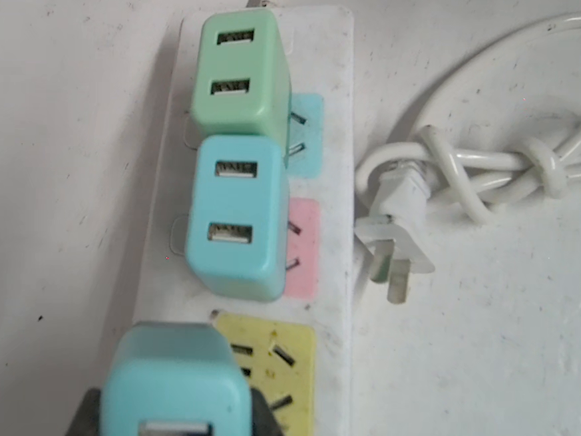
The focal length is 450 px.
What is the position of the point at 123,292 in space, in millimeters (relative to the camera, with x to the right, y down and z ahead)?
(-76, 32, 198)

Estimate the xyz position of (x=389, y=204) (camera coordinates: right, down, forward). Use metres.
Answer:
(0.033, -0.006, 0.179)

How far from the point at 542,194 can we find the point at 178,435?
0.178 metres

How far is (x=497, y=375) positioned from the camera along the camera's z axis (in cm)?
19.2

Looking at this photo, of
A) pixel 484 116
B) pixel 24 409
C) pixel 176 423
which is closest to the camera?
pixel 176 423

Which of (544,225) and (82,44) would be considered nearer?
(544,225)

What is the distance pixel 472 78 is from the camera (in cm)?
21.9

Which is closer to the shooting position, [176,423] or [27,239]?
[176,423]

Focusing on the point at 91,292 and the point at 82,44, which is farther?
the point at 82,44

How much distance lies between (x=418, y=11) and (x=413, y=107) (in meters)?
0.049

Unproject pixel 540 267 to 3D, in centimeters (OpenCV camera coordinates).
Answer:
(8.8, 1.5, 20.1)

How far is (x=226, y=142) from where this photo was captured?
0.439ft

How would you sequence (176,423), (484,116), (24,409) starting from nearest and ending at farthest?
(176,423) < (24,409) < (484,116)

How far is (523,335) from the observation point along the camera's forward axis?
0.195 metres

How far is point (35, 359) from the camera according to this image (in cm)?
19.1

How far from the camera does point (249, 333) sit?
16.5 centimetres

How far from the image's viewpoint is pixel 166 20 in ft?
0.769

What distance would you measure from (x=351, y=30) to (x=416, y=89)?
4.3cm

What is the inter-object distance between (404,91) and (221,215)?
5.00 inches

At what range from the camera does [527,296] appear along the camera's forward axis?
198mm

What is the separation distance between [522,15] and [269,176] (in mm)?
163

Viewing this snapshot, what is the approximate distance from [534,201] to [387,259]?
64mm

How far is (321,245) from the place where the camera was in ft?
0.566
